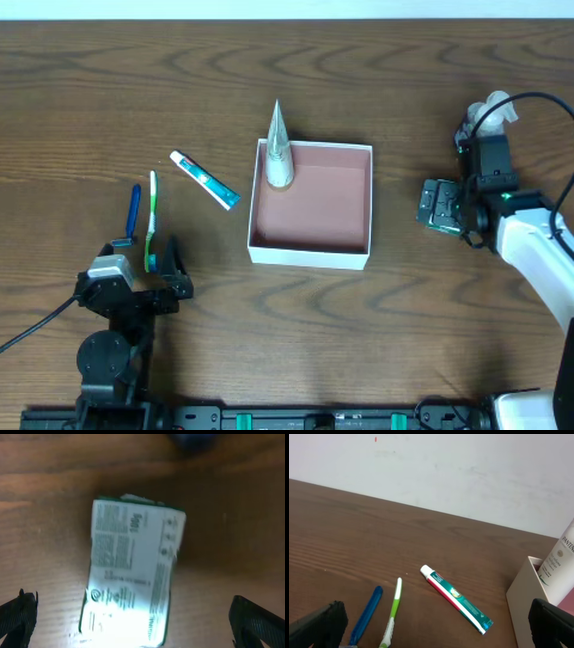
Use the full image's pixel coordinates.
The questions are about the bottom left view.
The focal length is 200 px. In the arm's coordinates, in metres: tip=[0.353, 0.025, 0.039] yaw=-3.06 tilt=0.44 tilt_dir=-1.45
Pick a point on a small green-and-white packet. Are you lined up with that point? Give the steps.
Small green-and-white packet: pixel (131, 570)
Spot straight below the gripper: (132, 597)
Offset right in the image ~ -0.001 m
Offset up in the image ~ 0.017 m
Image right, in the arm's axes = (cos(yaw), sin(yaw)) = (cos(-3.06), sin(-3.06)) = (-0.997, -0.082)
Image up, in the arm's axes = (-sin(yaw), cos(yaw)) = (0.082, -0.997)
Move = offset right * image right + offset up * image up = -0.001 * (-0.997, -0.082) + 0.017 * (0.082, -0.997) = (0.002, -0.017) m
Target = tip + move = (0.353, 0.025) + (0.002, -0.017) = (0.355, 0.008) m
Length of the move = sqrt(0.002**2 + (-0.017)**2) = 0.017 m
Lined up (within 0.02 m)? 0.017 < 0.02, so yes
